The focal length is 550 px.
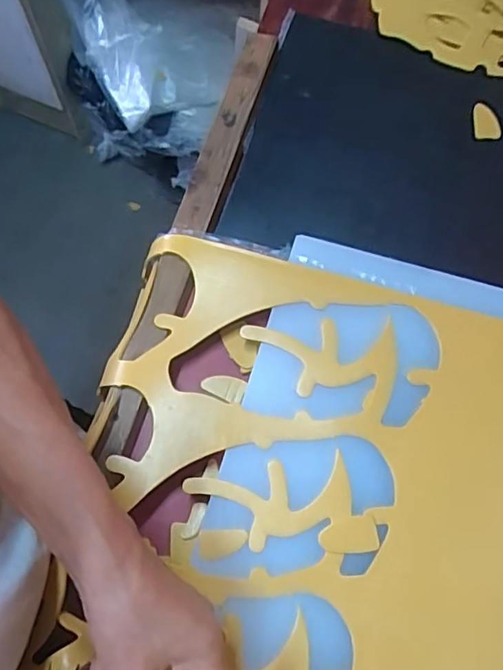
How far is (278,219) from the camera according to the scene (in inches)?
22.20

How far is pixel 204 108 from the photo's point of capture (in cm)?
128.7

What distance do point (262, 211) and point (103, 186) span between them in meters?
1.15

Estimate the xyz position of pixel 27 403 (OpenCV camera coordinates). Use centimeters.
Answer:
(-13.5, 4.3, 32.4)

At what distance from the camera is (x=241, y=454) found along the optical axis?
0.45m

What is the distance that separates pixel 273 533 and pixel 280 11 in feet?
1.83

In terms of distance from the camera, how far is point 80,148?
5.373 ft

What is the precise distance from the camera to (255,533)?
42.4 cm

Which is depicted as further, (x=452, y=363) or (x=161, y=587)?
(x=452, y=363)

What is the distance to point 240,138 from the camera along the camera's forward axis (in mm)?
563

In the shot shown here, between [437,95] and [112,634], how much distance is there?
572 mm

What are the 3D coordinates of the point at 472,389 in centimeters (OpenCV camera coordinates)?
(18.4, 4.9, 46.8)

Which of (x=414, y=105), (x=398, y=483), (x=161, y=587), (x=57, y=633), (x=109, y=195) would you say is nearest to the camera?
(x=161, y=587)

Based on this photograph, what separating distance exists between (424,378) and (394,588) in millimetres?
171

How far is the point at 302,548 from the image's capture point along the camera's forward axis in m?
0.42

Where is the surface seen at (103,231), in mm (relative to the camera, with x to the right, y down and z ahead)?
(-417, -279, 1571)

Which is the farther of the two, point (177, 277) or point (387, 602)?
point (177, 277)

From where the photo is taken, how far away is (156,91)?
1246mm

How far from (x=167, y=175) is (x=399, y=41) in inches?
39.18

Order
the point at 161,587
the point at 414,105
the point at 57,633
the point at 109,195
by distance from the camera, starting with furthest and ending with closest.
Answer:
the point at 109,195 > the point at 414,105 > the point at 57,633 > the point at 161,587

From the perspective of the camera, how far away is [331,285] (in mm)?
498

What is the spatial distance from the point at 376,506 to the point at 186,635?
18.5 centimetres
